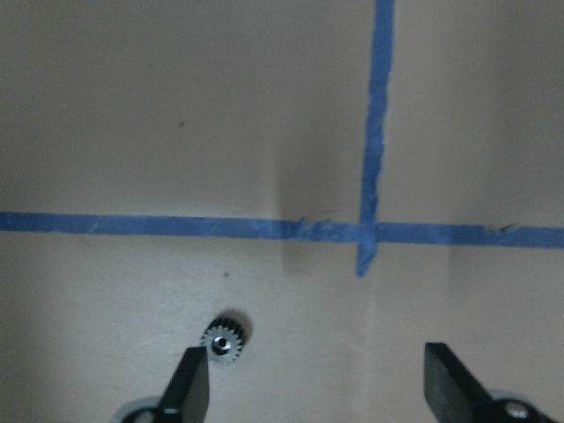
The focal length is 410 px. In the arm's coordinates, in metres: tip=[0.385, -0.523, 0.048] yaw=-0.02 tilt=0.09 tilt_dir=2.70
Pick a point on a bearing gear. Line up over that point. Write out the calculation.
Bearing gear: at (222, 340)
Where the gripper would land: (315, 316)
Error right in the image ≈ -0.048 m
Error up in the image ≈ -0.012 m
Image right, in the arm's axes = (cos(yaw), sin(yaw)) = (cos(-0.02), sin(-0.02)) = (1.000, -0.020)
Image up, in the arm's axes = (-sin(yaw), cos(yaw)) = (0.020, 1.000)
Move = error right * image right + error up * image up = -0.048 * (1.000, -0.020) + (-0.012) * (0.020, 1.000) = (-0.048, -0.011) m
New position = tip + move = (0.385, -0.523) + (-0.048, -0.011) = (0.337, -0.534) m
Length of the move = sqrt((-0.048)^2 + (-0.011)^2) = 0.049 m
Lined up before the move (within 0.02 m)? 0.049 >= 0.02, so no
